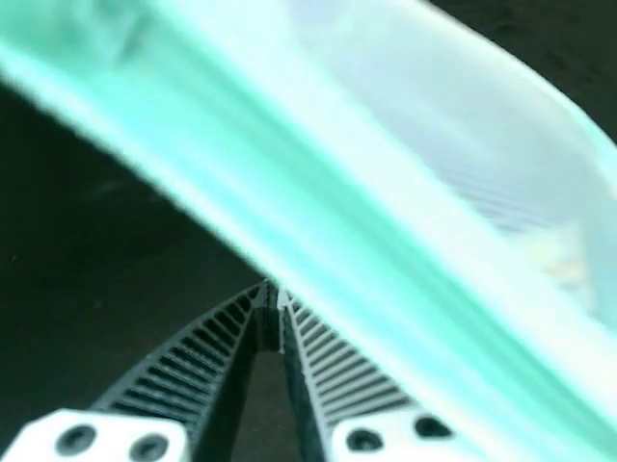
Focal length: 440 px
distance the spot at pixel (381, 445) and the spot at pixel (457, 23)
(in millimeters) I'd say 204 millimeters.
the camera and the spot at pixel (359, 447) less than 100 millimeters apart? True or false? true
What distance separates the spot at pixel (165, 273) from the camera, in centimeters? About 24.0 centimeters.
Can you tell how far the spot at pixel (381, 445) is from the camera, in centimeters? It's 7.4 centimeters away.
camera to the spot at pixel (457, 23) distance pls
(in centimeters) 21.4 centimeters or so.
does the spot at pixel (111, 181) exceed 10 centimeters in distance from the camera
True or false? true
